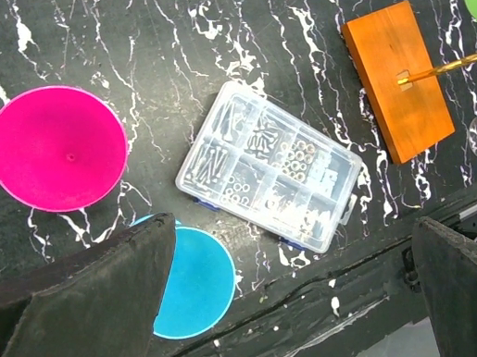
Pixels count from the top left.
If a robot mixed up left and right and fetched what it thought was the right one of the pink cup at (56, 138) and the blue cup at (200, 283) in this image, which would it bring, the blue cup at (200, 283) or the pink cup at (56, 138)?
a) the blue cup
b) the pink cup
b) the pink cup
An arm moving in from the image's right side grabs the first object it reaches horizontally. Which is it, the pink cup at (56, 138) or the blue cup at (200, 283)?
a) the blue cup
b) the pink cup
a) the blue cup
